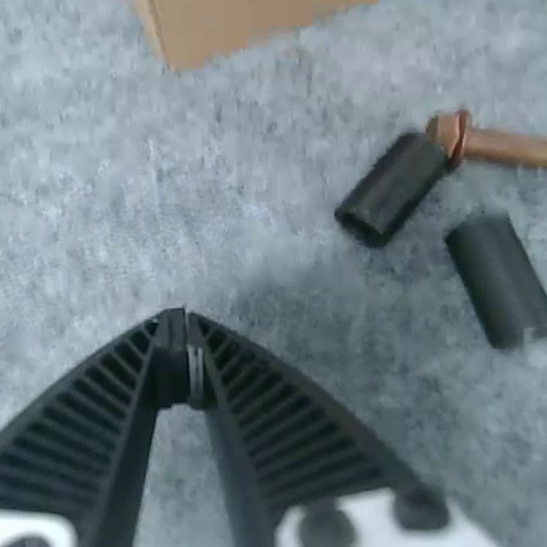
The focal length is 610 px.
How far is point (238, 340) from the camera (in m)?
0.117
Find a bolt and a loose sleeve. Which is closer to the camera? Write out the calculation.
Bolt: at (531, 151), depth ≈ 18.2 cm
Loose sleeve: at (500, 280), depth ≈ 16.0 cm
Comparison: 16.0 < 18.2
Answer: loose sleeve
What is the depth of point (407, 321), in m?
0.172
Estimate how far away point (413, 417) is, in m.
0.162
